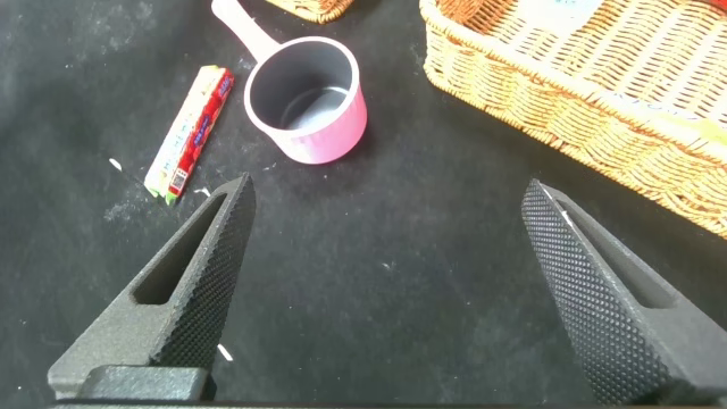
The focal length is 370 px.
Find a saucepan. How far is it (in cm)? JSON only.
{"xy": [303, 97], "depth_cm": 32.7}
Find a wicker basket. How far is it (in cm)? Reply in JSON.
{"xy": [536, 77], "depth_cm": 22.0}
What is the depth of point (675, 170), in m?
0.210
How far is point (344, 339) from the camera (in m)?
0.255
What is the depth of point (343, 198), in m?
0.291
